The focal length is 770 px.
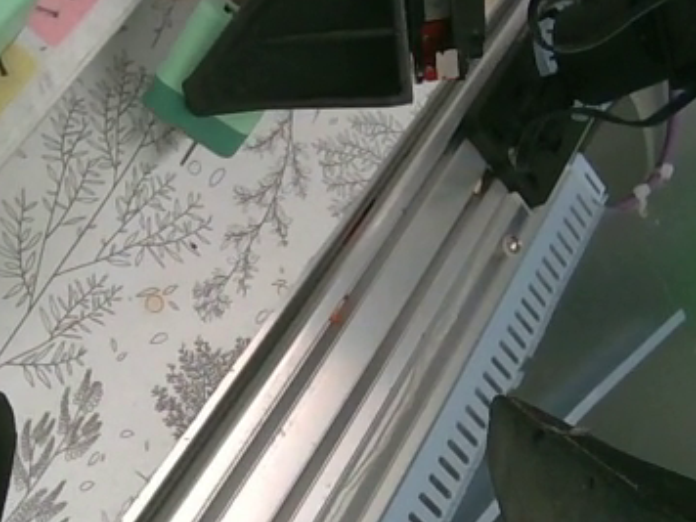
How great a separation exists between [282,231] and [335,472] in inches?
4.42

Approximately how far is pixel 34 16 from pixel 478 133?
0.253 meters

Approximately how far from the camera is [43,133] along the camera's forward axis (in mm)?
285

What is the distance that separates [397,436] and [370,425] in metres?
0.018

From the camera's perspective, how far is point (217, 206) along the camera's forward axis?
1.082 feet

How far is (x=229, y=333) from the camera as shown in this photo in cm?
32.3

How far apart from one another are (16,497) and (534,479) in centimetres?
20.2

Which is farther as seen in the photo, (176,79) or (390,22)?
(176,79)

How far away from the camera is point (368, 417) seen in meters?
0.364

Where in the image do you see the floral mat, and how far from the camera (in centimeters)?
(112, 272), 29.3 centimeters

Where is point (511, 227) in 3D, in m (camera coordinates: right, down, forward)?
(0.090, -0.018, 0.451)

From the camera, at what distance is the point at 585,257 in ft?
1.612

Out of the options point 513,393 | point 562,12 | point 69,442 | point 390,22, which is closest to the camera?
point 390,22

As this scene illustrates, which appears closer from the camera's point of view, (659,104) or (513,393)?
(513,393)

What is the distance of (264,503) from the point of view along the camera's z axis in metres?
0.320

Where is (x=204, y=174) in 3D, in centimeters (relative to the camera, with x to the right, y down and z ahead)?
(-6.2, -3.7, 32.9)

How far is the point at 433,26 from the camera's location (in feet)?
0.823

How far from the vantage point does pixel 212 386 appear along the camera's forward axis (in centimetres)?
31.3
